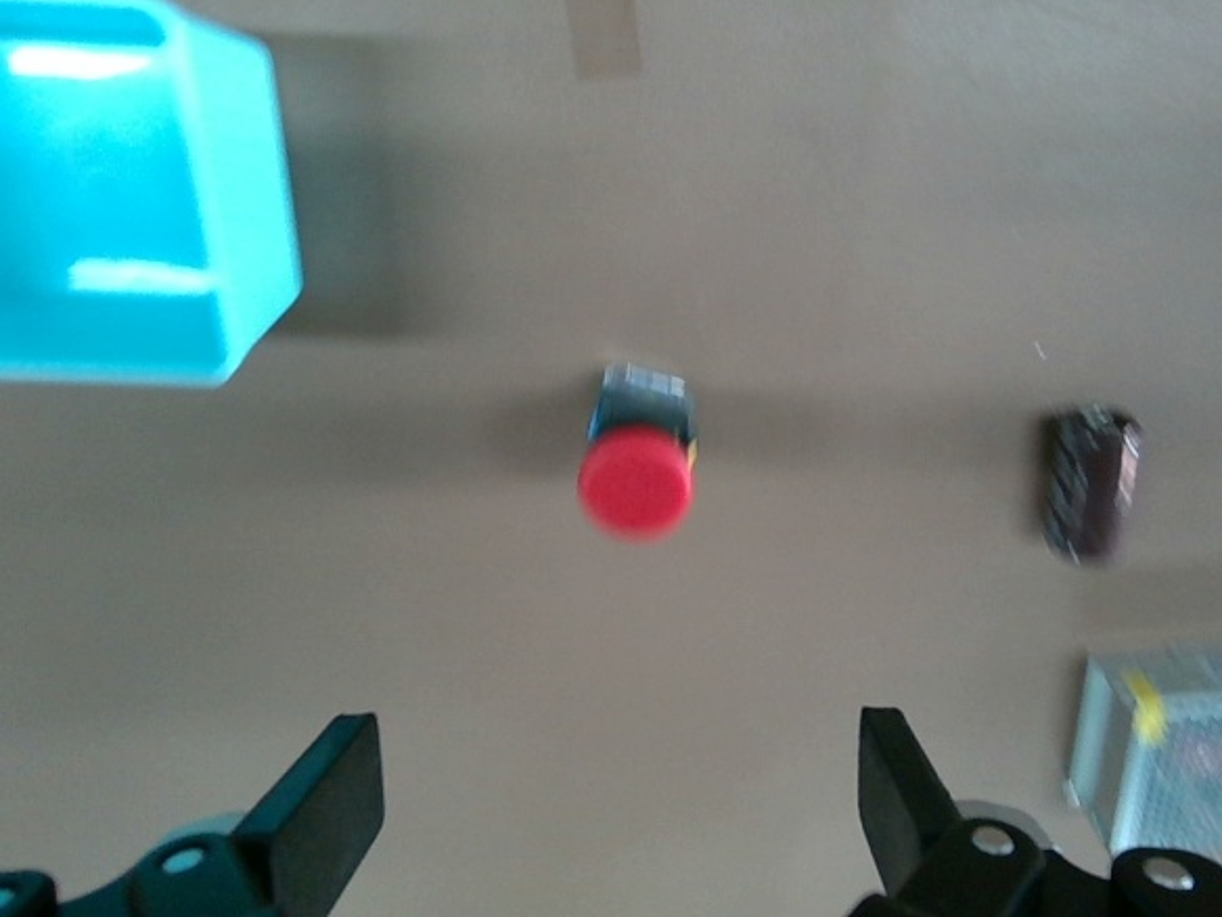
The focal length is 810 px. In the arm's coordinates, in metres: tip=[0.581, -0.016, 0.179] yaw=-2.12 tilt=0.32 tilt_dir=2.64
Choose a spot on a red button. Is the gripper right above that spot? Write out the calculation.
Red button: pixel (635, 482)
Where the gripper would land: (638, 479)
Gap right in the image ≈ -0.001 m
Gap up in the image ≈ -0.002 m
Image right, in the arm's axes = (cos(yaw), sin(yaw)) = (cos(-2.12), sin(-2.12)) = (-0.522, -0.853)
Image up, in the arm's axes = (-sin(yaw), cos(yaw)) = (0.853, -0.522)
Move = gap right · image right + gap up · image up = -0.001 · (-0.522, -0.853) + (-0.002) · (0.853, -0.522) = (-0.001, 0.002) m
New position = tip + move = (0.581, -0.016) + (-0.001, 0.002) = (0.580, -0.014) m
Distance to move = √((-0.001)² + 0.002²) = 0.002 m
Lined up (within 0.02 m)? 0.002 < 0.02, so yes
